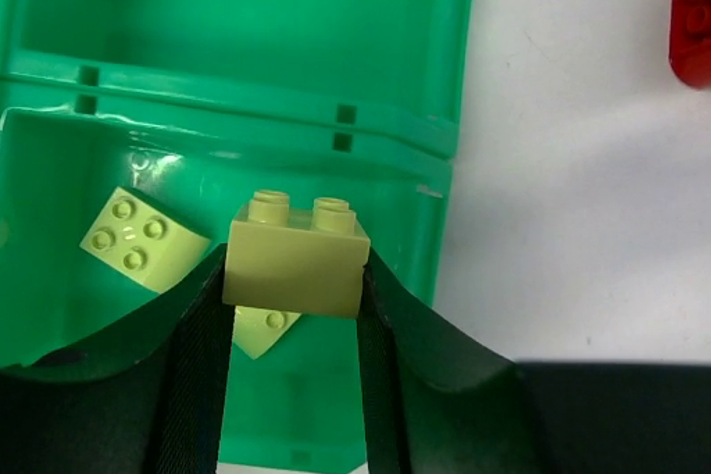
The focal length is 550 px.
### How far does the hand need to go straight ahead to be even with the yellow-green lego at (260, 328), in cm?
2.7 centimetres in the pointing direction.

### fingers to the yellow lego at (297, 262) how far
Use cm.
The fingertips are 2.4 centimetres from the yellow lego at (297, 262).

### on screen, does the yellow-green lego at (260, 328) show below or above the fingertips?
In the picture, the yellow-green lego at (260, 328) is below the fingertips.

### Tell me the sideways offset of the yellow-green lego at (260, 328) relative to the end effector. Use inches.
Roughly 0.8 inches left.

